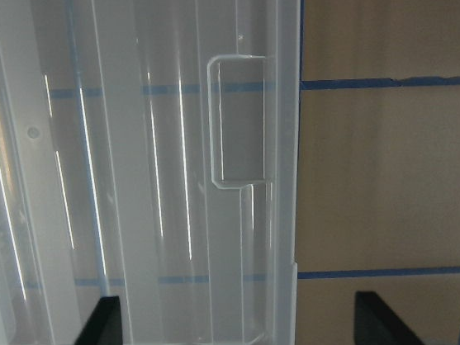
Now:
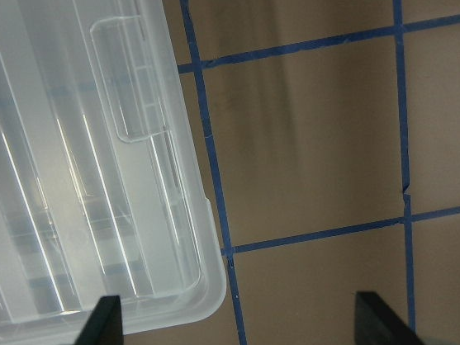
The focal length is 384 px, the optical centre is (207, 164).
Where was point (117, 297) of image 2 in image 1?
on the gripper
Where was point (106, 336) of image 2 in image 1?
on the gripper
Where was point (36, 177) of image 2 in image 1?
out of view
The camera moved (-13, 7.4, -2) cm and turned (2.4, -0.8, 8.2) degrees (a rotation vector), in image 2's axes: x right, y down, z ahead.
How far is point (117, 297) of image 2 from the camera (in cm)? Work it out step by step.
Match in image 1: it moves with the camera, so can't triangulate
Estimated depth ≈ 14.5 cm
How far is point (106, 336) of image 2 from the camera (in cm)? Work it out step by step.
Match in image 1: it moves with the camera, so can't triangulate
Estimated depth ≈ 12.5 cm
